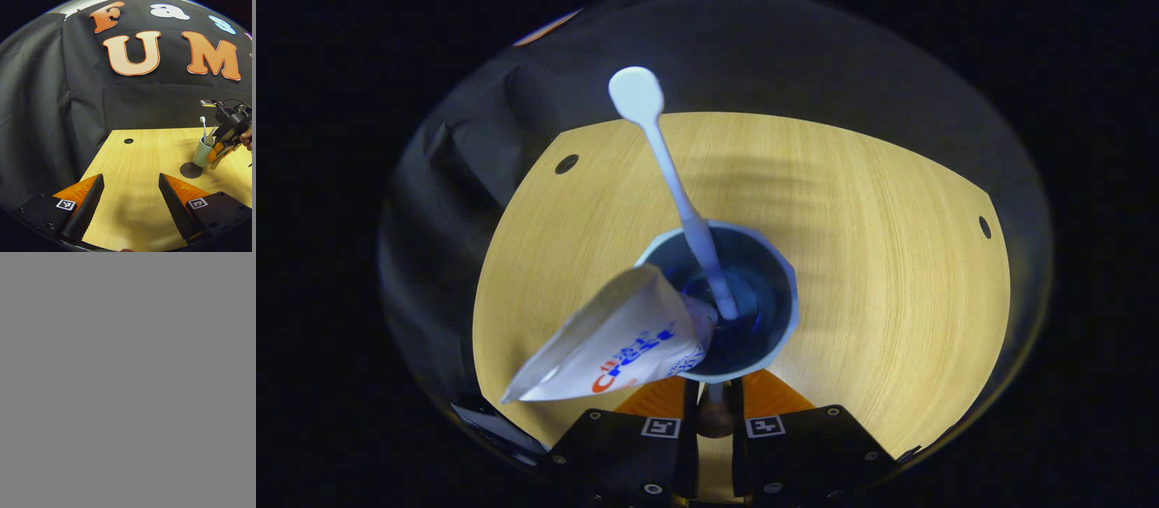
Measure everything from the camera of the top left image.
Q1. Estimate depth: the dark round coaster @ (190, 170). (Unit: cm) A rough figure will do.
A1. 37

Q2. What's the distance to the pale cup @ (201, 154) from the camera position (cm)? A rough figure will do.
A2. 32

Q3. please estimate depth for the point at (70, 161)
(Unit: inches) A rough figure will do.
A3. 27

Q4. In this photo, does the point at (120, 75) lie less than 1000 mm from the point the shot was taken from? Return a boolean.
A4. True

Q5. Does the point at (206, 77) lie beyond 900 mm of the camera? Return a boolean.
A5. False

